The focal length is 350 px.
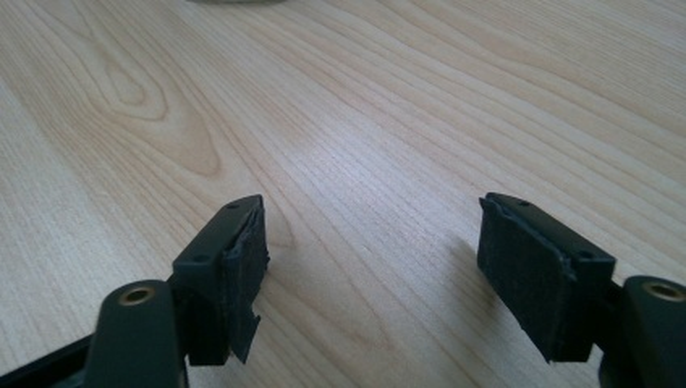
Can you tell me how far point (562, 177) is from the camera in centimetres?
12.1

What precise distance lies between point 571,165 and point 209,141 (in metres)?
0.131

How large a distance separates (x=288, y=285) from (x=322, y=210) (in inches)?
1.03

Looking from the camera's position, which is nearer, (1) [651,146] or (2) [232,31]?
(1) [651,146]

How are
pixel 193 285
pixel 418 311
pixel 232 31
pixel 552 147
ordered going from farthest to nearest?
pixel 232 31
pixel 552 147
pixel 418 311
pixel 193 285

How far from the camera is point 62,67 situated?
15.1 centimetres

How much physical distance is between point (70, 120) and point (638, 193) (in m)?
0.209

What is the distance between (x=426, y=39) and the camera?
0.159m

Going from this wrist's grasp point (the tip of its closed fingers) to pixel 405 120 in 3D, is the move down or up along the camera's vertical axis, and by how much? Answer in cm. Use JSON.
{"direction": "up", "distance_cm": 3.5}

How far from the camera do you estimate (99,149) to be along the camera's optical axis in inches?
5.05

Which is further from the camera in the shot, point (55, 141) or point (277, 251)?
point (55, 141)

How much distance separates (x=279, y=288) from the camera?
0.102 m

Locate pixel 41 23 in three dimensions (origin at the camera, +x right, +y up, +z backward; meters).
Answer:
(-0.144, 0.082, -0.168)

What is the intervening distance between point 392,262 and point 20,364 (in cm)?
10.4

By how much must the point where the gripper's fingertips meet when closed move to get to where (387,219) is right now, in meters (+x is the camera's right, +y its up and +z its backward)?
(0.006, -0.002, -0.001)

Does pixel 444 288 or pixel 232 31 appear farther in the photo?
pixel 232 31

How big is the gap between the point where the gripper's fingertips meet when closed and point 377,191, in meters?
0.010

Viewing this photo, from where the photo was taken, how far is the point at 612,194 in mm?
118

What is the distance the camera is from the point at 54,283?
103mm

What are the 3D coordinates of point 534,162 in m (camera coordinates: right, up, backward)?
(0.068, 0.011, -0.124)

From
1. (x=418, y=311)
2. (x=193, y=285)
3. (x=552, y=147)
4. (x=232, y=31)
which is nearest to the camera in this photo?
(x=193, y=285)

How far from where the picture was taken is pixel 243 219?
3.03 inches

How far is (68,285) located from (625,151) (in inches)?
7.46

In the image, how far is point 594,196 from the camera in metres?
0.117

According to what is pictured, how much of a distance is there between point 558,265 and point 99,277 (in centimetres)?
11.9

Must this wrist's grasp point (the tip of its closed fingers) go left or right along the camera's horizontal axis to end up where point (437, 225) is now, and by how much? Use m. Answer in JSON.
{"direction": "right", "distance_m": 0.021}

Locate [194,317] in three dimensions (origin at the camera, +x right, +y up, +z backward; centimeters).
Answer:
(-2.7, -2.2, -6.3)
